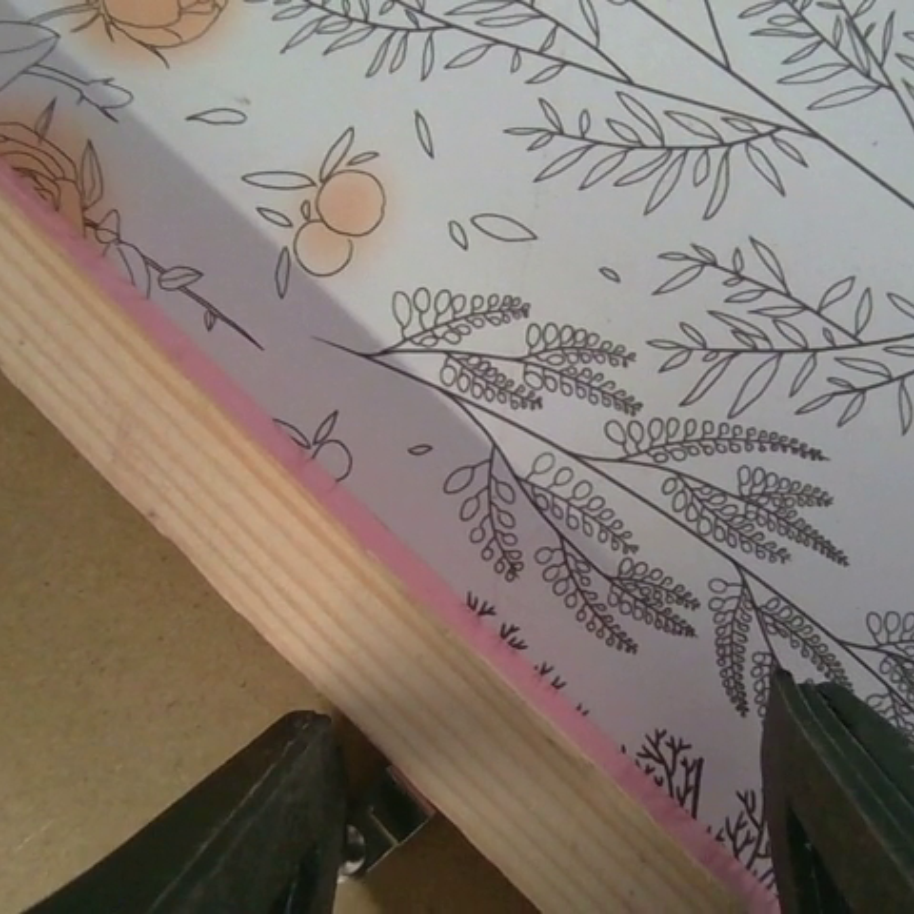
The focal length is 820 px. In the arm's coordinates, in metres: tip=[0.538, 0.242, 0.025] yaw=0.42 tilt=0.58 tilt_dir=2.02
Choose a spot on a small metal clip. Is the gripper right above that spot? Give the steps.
Small metal clip: pixel (391, 814)
Where the gripper would land: (549, 754)
Gap right in the picture ≈ -0.020 m
Gap up in the picture ≈ -0.008 m
Picture right, in the arm's axes = (cos(yaw), sin(yaw)) = (cos(0.42), sin(0.42)) = (0.913, 0.408)
Picture up, in the arm's axes = (-sin(yaw), cos(yaw)) = (-0.408, 0.913)
Move = gap right * picture right + gap up * picture up = -0.020 * (0.913, 0.408) + (-0.008) * (-0.408, 0.913) = (-0.015, -0.015) m
Goal = tip + move = (0.538, 0.242) + (-0.015, -0.015) = (0.523, 0.227) m
Length of the move = sqrt((-0.015)^2 + (-0.015)^2) = 0.021 m
Lined up (within 0.02 m)? 0.021 >= 0.02, so no
